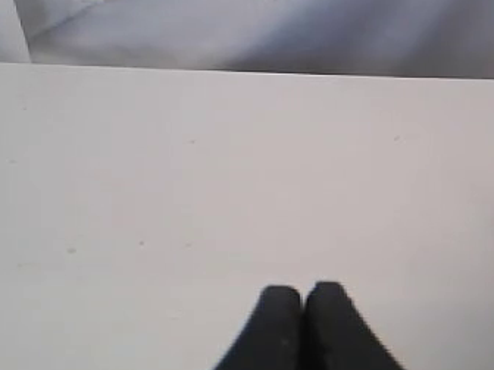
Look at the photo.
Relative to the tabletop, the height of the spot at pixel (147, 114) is 0 centimetres.
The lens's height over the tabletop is 28 centimetres.
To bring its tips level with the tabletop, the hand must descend 19 centimetres.
